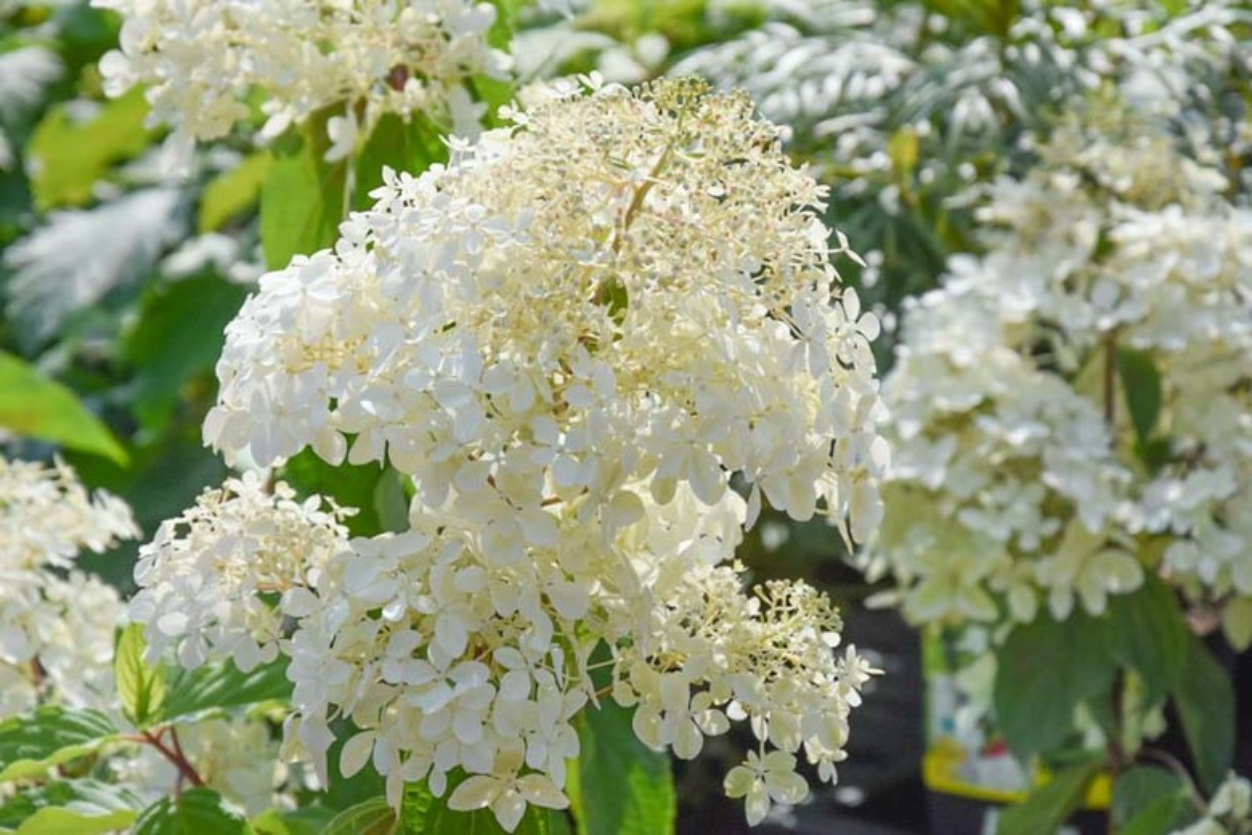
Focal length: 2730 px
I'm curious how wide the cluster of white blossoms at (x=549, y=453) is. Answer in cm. about 22.3 centimeters
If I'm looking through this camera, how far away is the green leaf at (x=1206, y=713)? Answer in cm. about 131.9 centimeters
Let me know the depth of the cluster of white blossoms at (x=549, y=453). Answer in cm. about 84.4 centimeters
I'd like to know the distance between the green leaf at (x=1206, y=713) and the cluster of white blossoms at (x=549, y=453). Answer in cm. about 58.0 centimeters
